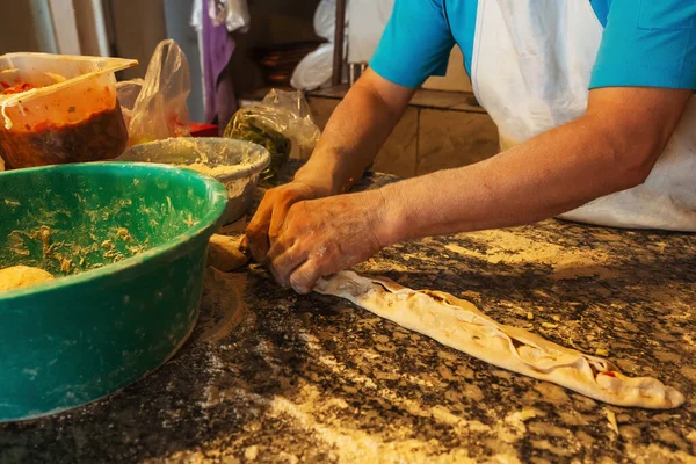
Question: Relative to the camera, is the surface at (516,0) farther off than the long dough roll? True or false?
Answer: True.

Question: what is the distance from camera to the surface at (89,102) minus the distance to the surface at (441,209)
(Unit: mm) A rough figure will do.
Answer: Close to 135 mm.

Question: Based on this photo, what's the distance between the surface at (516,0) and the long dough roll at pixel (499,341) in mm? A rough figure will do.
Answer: Straight line: 455 mm.

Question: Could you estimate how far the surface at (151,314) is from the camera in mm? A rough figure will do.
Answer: About 732 mm from the camera.

